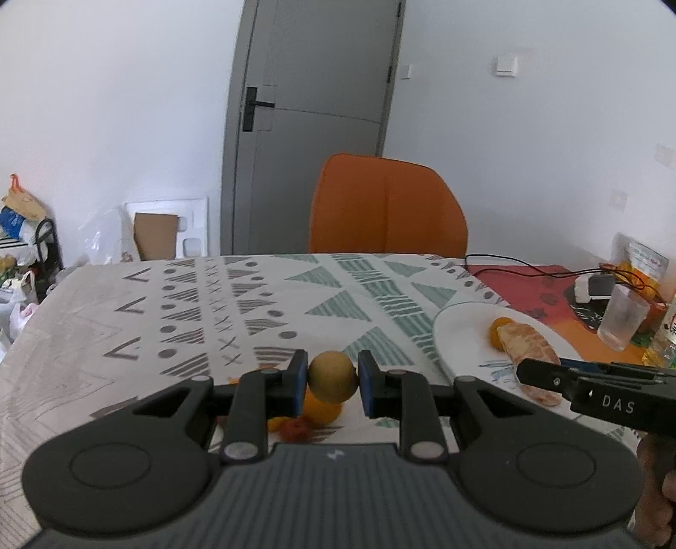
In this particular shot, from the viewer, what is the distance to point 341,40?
4.488 ft

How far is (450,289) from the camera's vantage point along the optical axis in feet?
1.63

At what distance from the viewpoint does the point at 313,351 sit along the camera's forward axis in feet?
1.02

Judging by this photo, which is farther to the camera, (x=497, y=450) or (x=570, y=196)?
(x=570, y=196)

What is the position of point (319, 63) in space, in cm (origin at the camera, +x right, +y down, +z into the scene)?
(-9.3, -111.1, 139.7)

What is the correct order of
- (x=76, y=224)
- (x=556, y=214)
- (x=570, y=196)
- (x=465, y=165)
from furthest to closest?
(x=76, y=224) → (x=465, y=165) → (x=556, y=214) → (x=570, y=196)

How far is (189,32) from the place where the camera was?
1.09 m

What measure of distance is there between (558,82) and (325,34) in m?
1.19

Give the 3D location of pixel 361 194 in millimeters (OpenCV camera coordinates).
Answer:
(59, -204, 790)

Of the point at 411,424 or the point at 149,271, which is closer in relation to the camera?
the point at 411,424

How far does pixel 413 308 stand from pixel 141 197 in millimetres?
1540

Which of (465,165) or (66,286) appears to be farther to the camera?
(465,165)

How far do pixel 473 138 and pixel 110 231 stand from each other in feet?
5.45

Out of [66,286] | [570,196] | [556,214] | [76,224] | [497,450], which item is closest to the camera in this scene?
[497,450]

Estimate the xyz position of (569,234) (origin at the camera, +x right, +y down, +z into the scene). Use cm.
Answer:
(69.2, -12.4, 76.0)

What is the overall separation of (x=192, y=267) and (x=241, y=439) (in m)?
0.43

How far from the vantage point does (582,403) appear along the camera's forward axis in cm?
12.4

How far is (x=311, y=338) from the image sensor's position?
1.086 feet

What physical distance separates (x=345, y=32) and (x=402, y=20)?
0.38 m

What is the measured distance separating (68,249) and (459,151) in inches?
80.72

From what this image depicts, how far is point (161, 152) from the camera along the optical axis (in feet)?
4.37

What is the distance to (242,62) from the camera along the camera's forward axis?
4.136 ft

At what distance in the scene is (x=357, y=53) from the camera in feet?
4.69
